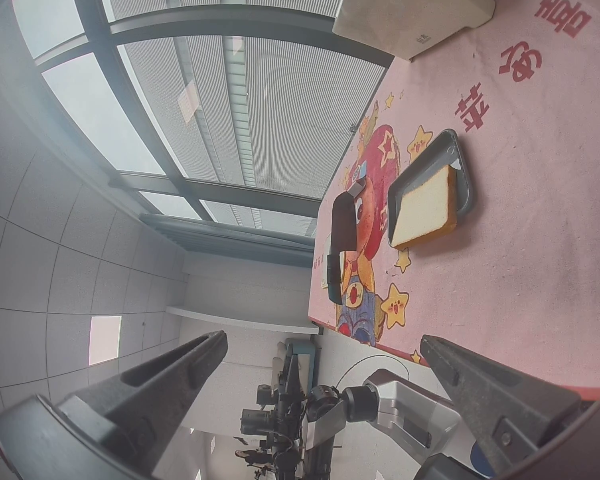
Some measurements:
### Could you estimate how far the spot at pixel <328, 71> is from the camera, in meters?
0.69 meters

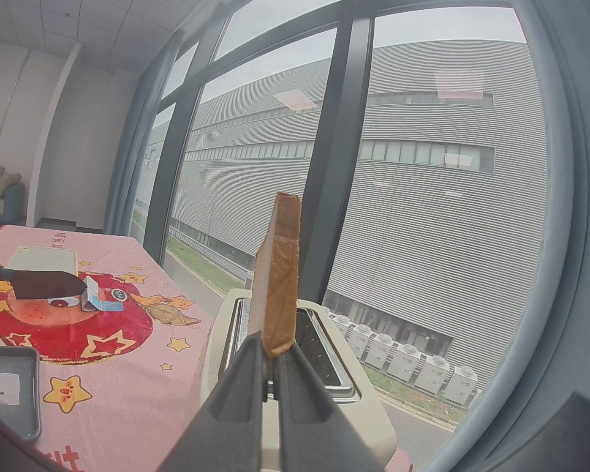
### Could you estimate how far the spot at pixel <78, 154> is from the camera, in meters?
2.30 meters

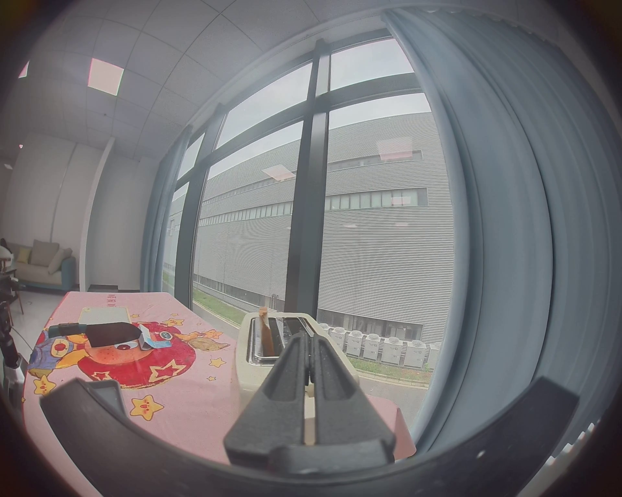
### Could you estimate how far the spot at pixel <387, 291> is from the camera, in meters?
0.57 meters

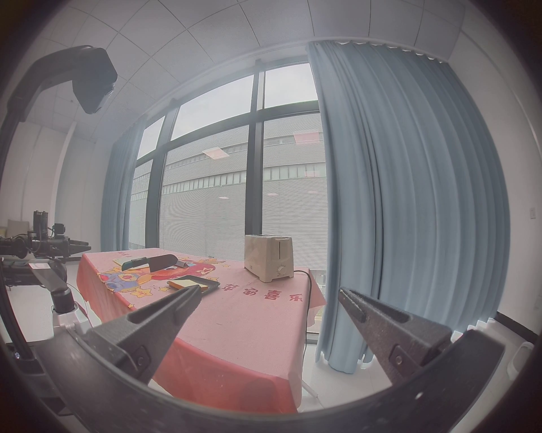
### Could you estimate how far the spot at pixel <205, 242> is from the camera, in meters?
1.30 meters

